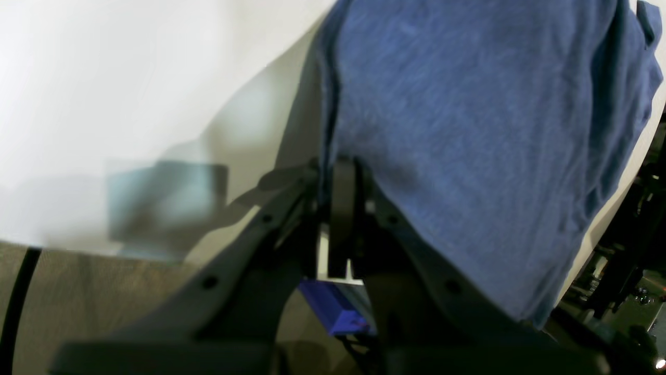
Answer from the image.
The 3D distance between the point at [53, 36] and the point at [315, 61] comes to 0.090 meters.
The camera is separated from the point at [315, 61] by 0.130 meters.
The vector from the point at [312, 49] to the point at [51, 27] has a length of 0.088 meters.
